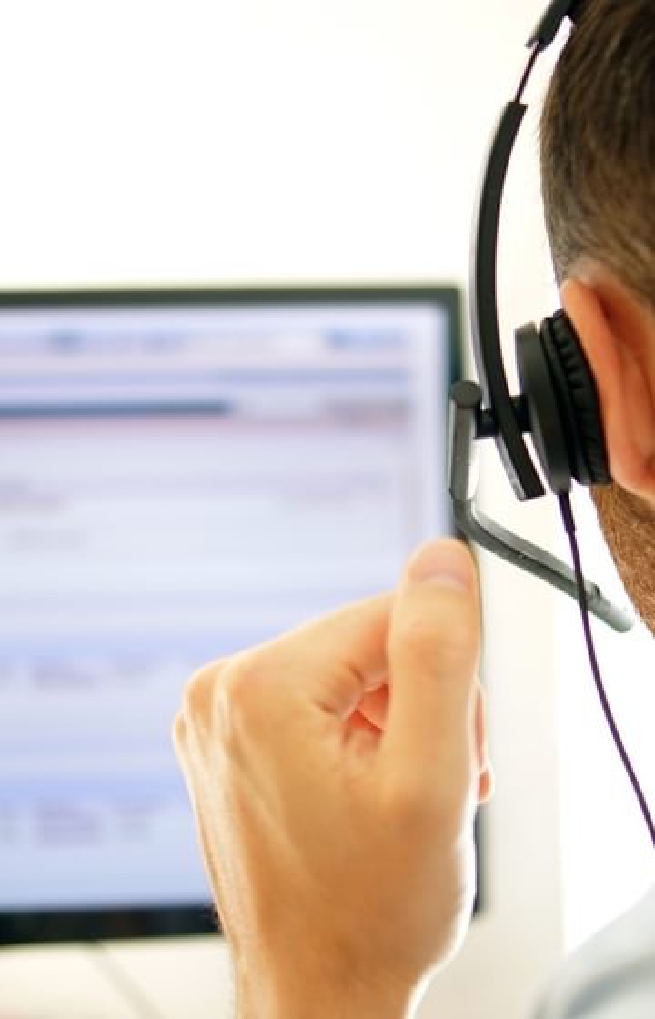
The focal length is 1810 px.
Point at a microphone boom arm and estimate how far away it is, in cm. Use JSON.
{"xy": [495, 532], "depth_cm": 65.6}
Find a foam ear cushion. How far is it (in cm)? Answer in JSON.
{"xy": [575, 401], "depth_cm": 59.1}
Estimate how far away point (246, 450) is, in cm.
84.6
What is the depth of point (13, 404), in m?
0.842
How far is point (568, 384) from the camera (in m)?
0.592
